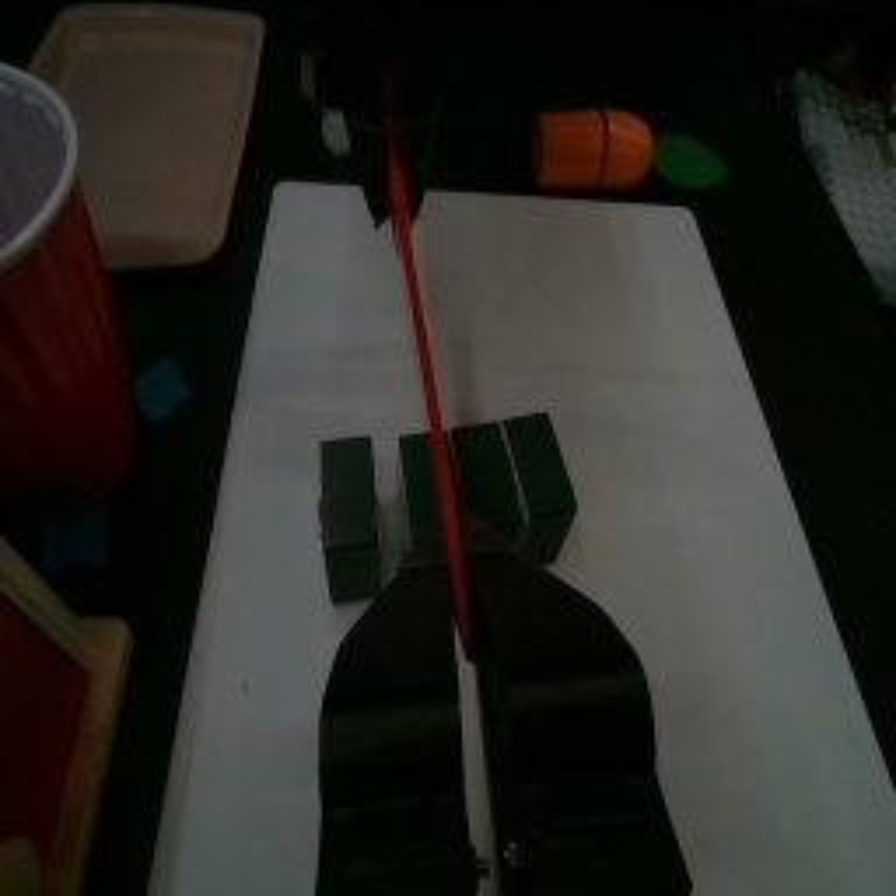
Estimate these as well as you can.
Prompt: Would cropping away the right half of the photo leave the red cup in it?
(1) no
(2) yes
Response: 2

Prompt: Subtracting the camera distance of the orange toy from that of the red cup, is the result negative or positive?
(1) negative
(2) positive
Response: 1

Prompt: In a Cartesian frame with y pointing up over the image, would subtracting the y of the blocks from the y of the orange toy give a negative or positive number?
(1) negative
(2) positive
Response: 2

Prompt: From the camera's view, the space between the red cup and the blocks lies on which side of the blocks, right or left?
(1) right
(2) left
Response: 2

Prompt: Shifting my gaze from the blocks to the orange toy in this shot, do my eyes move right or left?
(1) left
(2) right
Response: 2

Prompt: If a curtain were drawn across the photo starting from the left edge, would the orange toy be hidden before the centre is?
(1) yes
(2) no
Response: 2

